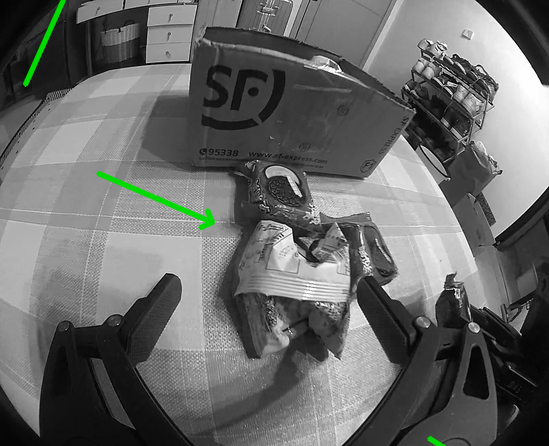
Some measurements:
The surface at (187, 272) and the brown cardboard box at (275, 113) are 6.3 in apart.
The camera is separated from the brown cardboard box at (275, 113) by 7.1 in.
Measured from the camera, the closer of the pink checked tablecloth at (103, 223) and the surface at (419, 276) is the pink checked tablecloth at (103, 223).
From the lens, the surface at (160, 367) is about 4.4 in away.
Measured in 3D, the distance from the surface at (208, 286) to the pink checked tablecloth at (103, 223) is 4.9 in.
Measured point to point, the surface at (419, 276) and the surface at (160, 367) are 12.3 in apart.
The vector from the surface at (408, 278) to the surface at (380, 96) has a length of 8.7 in.
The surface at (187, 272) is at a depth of 6.4 in.
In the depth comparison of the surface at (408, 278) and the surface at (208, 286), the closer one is the surface at (208, 286).
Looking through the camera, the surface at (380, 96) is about 6.8 in away.
